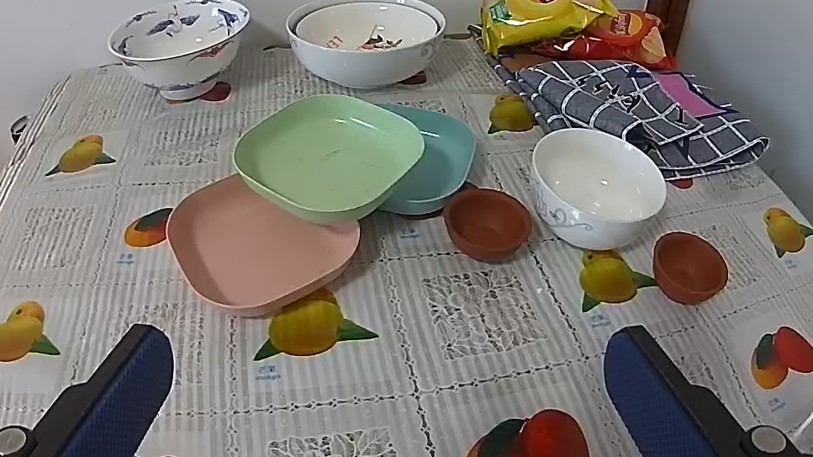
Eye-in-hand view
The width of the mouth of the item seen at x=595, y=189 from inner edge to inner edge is 11 centimetres.
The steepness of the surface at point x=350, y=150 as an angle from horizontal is 16 deg.
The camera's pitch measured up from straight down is 45 deg.
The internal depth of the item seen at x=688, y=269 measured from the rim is 2 centimetres.
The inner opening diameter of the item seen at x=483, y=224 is 6 centimetres.
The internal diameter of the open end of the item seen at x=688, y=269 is 6 centimetres.
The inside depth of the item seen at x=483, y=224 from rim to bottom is 2 centimetres.
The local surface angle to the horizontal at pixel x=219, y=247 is 5 deg.
